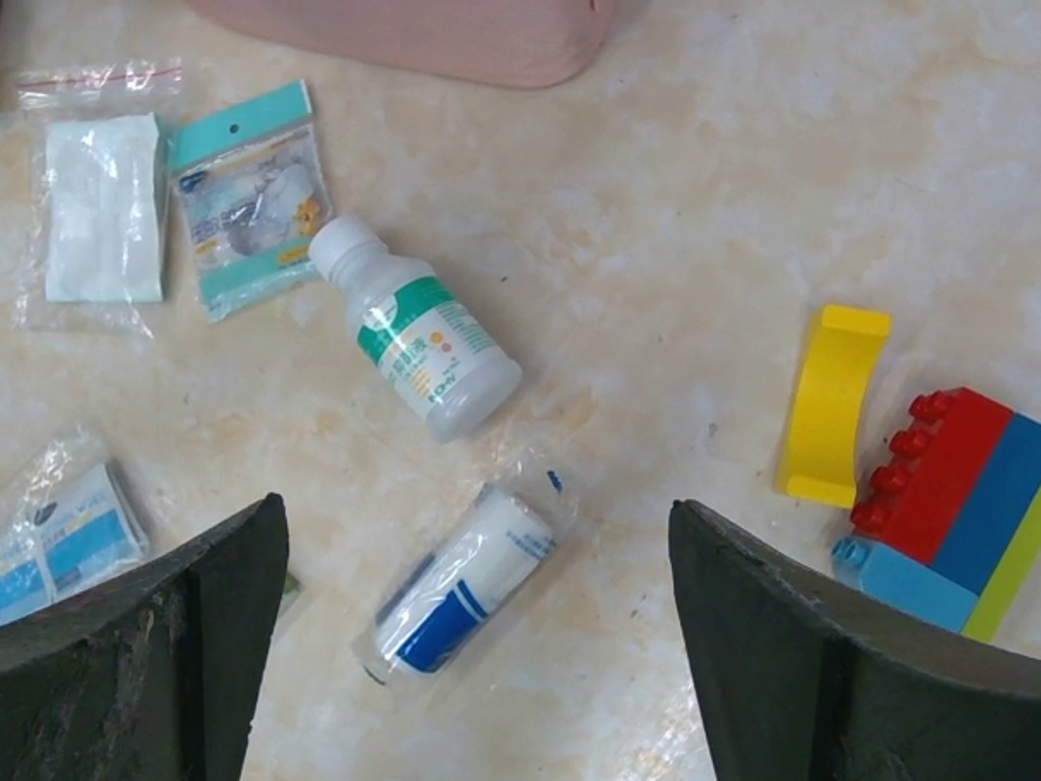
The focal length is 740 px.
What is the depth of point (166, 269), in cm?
35.9
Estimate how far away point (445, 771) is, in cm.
31.6
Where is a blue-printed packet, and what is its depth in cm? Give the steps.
Location: (247, 152)
Endpoints: (185, 217), (325, 185)
Size in pixels = √((325 - 185)² + (217 - 185)²) = 144 px
Actual size ≈ 7.0 cm
Distance = focal length × actual size / size in pixels = 740 × 7.0 / 144 = 36.0 cm
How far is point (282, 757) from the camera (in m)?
0.328
